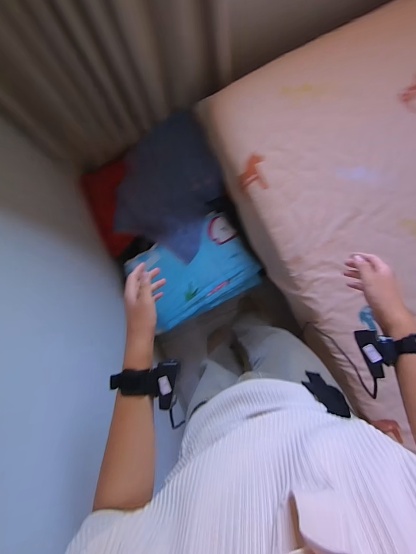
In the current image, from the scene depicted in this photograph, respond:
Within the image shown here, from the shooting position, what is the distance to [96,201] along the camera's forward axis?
4.704ft

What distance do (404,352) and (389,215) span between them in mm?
693

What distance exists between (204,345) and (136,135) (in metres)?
1.051

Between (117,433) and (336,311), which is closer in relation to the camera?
(117,433)

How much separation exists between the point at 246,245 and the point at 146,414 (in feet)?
3.064

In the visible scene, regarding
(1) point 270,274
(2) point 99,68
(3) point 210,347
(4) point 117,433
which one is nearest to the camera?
(4) point 117,433

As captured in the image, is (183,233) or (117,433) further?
(183,233)

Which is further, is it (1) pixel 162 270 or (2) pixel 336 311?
(1) pixel 162 270

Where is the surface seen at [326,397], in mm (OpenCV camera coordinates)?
(195, 201, 495)

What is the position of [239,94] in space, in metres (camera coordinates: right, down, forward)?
(0.099, -0.594, 0.924)

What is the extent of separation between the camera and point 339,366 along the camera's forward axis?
97.3 centimetres

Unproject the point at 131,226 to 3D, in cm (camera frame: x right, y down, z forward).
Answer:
(-36.4, -23.5, 130.4)

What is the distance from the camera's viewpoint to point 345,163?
3.233 ft

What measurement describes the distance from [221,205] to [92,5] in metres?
0.767

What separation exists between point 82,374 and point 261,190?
783 mm

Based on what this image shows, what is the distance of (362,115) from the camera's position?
3.217ft

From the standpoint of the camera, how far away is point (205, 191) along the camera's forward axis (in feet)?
4.045

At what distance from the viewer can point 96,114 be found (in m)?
1.010

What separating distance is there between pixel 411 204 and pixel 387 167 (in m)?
0.145

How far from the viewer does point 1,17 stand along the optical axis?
0.611 meters

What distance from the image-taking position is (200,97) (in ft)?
3.707

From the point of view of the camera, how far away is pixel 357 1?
1034 millimetres

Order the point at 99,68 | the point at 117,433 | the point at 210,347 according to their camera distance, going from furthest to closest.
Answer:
the point at 210,347 → the point at 99,68 → the point at 117,433
